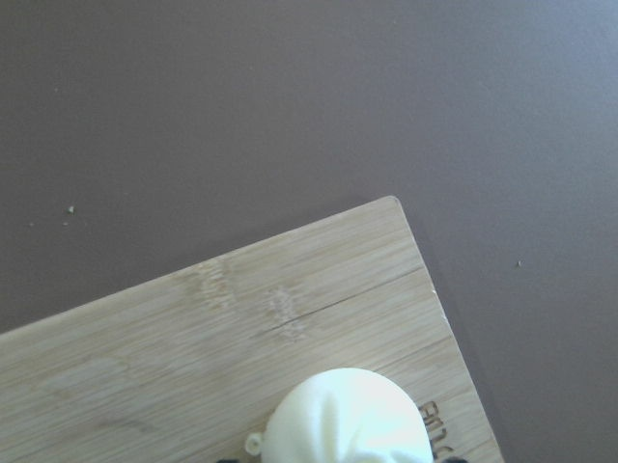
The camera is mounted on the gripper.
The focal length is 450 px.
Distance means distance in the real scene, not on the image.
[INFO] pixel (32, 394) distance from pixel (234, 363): 6.9 cm
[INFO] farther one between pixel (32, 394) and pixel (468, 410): pixel (468, 410)
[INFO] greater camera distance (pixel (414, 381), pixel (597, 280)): pixel (597, 280)
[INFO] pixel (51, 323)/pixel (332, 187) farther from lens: pixel (332, 187)
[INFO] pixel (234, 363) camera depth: 16.8 cm
